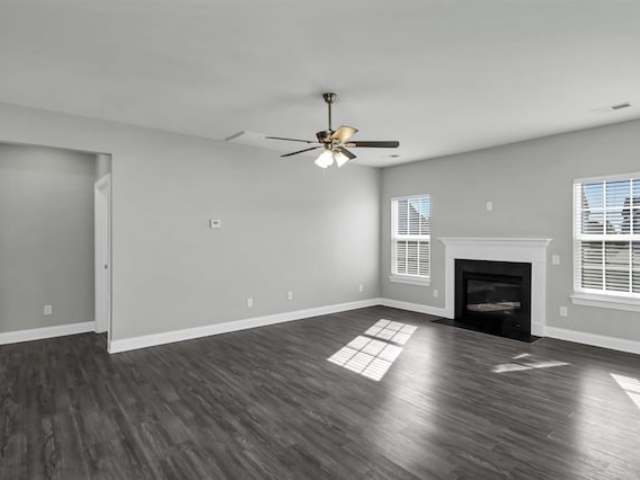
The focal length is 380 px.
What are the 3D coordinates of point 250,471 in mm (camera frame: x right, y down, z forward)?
(-417, 1400, 2315)

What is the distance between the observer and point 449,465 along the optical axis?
7.59 feet

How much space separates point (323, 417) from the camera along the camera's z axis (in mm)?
2973

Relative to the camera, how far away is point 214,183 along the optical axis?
18.1 ft

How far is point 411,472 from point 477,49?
2.92 meters

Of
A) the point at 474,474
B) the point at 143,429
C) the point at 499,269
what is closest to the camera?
the point at 474,474

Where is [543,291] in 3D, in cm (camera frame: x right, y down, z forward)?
(315, 72, 526)

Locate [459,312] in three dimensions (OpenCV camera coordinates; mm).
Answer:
(2319, 1208, 6256)

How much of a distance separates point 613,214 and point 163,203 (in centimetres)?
574

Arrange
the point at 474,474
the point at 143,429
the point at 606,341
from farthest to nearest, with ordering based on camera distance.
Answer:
the point at 606,341 → the point at 143,429 → the point at 474,474

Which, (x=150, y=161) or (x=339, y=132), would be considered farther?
(x=150, y=161)

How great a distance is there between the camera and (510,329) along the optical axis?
5576 millimetres

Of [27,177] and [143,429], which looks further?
[27,177]

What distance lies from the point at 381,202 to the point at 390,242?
85cm

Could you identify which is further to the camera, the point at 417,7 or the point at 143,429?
the point at 143,429

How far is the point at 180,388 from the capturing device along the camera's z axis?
141 inches

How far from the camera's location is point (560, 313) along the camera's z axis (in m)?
5.11

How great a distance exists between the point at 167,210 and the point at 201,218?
46cm

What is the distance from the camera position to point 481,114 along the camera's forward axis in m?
4.26

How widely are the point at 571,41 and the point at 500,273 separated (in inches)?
148

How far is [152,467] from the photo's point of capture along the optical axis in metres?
2.37

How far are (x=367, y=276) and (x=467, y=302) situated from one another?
6.45 ft

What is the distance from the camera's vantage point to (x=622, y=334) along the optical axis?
14.8 ft
